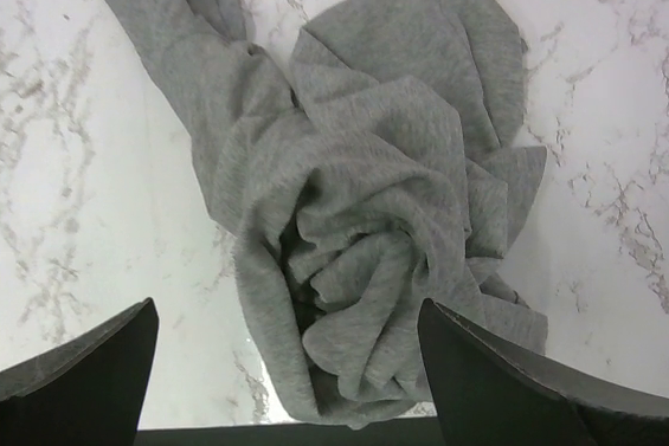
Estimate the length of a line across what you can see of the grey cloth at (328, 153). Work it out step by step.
Physical size ≈ 22.0 cm
Opposite edges: (207, 208), (521, 67)
Size in the image = √((521 − 207)² + (208 − 67)²) = 344 px
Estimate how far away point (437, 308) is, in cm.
13.7
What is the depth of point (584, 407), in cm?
6.8
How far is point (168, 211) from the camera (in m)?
0.362
